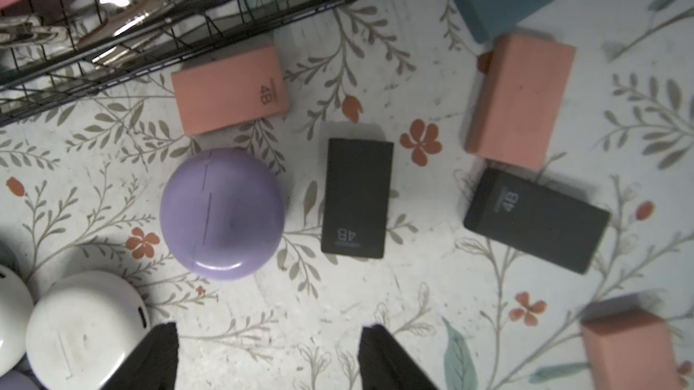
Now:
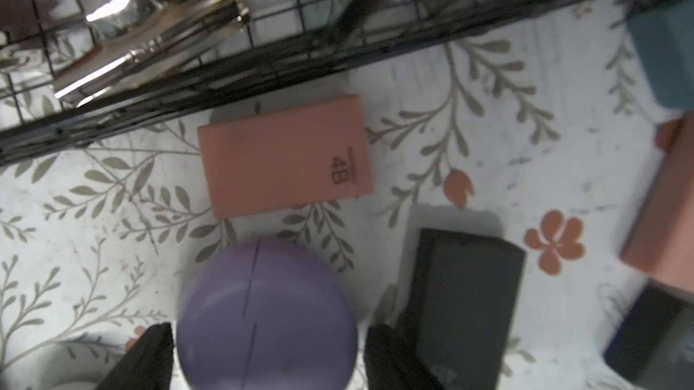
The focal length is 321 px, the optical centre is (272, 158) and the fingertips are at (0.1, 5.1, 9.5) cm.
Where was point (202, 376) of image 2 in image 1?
[178, 236]
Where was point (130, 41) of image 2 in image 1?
[126, 16]
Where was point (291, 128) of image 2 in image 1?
[232, 68]
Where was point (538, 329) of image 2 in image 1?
[417, 207]
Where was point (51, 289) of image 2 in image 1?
[71, 204]
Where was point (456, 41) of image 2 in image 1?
[340, 8]
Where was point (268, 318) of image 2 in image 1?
[220, 191]
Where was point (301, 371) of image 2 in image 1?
[244, 226]
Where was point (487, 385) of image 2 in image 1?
[378, 241]
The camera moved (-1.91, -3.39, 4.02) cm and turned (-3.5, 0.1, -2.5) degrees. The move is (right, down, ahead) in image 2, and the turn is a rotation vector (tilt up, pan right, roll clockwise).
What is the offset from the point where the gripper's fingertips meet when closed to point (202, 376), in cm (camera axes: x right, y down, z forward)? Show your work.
Match in image 1: (178, 236)
Lens distortion: small
With the camera's turn undone = (178, 236) rotated by (3.5, -0.1, 2.5) degrees = (176, 211)
Shift in y = 211 − 376 = -165 px
Pixels from centre = 211 − 158 = 53 px
Depth = (focal length × move down − pixels from centre × move ahead) ÷ shift = (321 × (-3.39) − 53 × 4.02) ÷ (-165) = (-1088.19 − 213.06) ÷ (-165) = -1301.25 ÷ (-165) = 7.9 cm
Right of the camera ≈ -1.7 cm
Down from the camera ≈ 5.0 cm
Offset = (right, down, depth) − fingertips = (-1.7, 5.0, 7.9) − (0.1, 5.1, 9.5) = (-1.8, -0.1, -1.6) cm
Between the fingers? yes
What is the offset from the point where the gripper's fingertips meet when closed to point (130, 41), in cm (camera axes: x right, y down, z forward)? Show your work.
Match in image 1: (126, 16)
Lens distortion: small, but non-square pixels can throw off triangulation
Estimated depth ≈ 7.9 cm
Right of the camera ≈ -3.5 cm
Down from the camera ≈ -2.7 cm
Offset = (right, down, depth) − fingertips = (-3.5, -2.7, 7.9) − (0.1, 5.1, 9.5) = (-3.6, -7.8, -1.6) cm
Between the fingers? no
